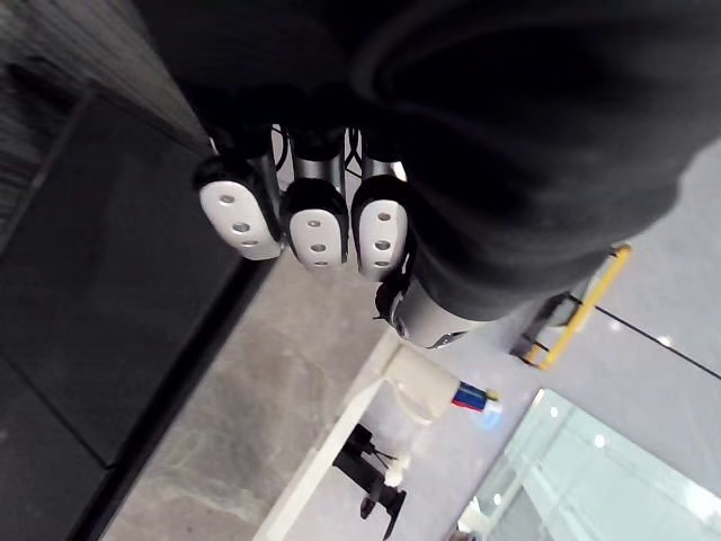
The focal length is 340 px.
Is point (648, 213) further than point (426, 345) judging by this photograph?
No

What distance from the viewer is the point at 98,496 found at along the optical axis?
0.360 m

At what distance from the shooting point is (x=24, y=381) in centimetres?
39.7

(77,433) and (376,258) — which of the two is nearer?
(376,258)

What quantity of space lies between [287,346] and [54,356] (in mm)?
286

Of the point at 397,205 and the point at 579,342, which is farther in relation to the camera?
the point at 579,342

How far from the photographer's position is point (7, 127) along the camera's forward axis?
22.17 inches

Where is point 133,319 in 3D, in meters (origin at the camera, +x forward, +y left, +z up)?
(0.380, 0.262, -0.040)

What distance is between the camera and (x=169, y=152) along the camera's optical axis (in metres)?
0.403

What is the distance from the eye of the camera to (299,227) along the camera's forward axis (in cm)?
10.9

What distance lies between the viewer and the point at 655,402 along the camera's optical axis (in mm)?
672

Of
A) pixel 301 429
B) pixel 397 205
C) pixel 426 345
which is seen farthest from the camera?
pixel 301 429

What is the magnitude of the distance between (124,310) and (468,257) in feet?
1.421

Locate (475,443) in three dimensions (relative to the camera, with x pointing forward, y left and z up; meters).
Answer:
(0.715, -0.222, -0.334)

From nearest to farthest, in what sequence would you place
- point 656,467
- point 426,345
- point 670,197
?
point 670,197 → point 426,345 → point 656,467

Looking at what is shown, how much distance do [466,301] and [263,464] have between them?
33.1cm

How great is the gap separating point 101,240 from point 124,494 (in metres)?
0.280

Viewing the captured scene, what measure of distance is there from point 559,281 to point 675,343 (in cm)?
84.3

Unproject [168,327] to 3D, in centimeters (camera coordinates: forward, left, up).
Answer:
(37.1, 21.8, -4.7)

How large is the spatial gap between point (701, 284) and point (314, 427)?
814 millimetres

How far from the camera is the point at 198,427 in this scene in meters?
0.350

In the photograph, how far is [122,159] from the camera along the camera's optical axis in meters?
0.415

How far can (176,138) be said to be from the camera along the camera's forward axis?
40.5 centimetres
